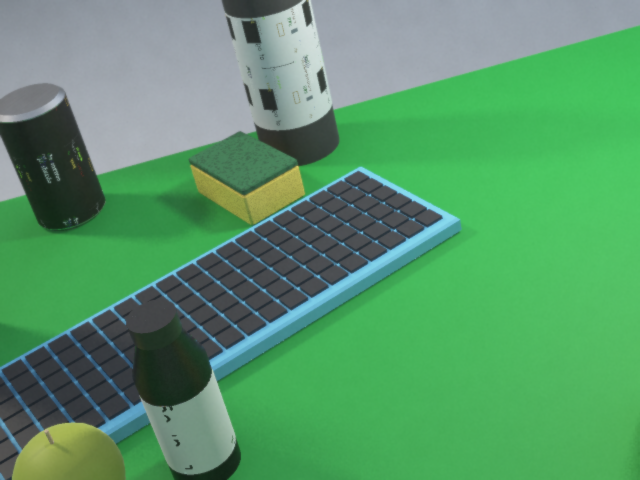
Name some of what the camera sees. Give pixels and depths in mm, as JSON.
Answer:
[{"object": "sponge", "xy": [247, 177], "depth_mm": 863}, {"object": "bottle", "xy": [181, 395], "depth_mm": 588}]

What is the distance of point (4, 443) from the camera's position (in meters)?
0.68

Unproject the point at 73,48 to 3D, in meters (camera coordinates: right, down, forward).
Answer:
(-0.732, -0.569, 2.984)

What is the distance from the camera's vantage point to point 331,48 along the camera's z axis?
2.62m

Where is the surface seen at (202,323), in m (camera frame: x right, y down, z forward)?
(-0.087, 0.062, 0.745)

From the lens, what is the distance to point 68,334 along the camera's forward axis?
0.77 m

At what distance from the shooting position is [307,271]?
2.528ft

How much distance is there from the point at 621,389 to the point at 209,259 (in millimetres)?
340

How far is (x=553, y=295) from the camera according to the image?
2.355 feet

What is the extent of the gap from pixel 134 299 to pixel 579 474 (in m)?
0.37

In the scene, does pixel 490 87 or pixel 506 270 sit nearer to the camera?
pixel 506 270

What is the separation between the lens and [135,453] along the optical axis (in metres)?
0.67

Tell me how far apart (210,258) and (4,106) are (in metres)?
0.24

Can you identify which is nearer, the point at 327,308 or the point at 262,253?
the point at 327,308

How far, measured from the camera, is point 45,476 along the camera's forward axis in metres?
0.59

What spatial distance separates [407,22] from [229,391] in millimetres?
2097

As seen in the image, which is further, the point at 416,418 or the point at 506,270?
the point at 506,270

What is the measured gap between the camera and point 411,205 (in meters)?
0.82
